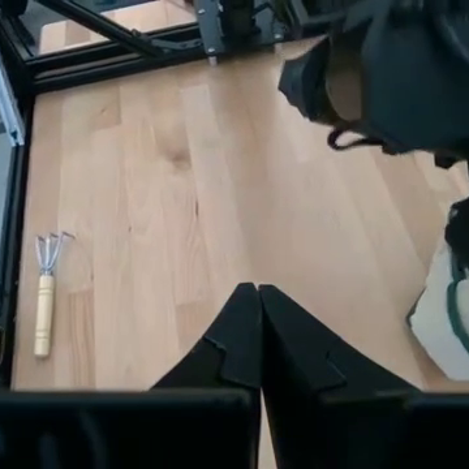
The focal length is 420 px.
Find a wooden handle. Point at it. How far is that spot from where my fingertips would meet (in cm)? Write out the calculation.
Where the fingertips would meet: pixel (262, 304), depth ~ 10.9 cm
Wooden handle: pixel (47, 280), depth ~ 50.1 cm
Ahead = object depth - fingertip depth = 50.1 - 10.9 = 39.2 cm
Right of the fingertips ~ -21.7 cm
Down from the fingertips ~ 3.9 cm
Total distance = sqrt(ahead**2 + right**2 + down**2) = sqrt(39.2**2 + (-21.7)**2 + 3.9**2) = 45.0 cm
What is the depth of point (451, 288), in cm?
35.0
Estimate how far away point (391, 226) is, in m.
0.50
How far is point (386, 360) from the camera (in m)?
0.42
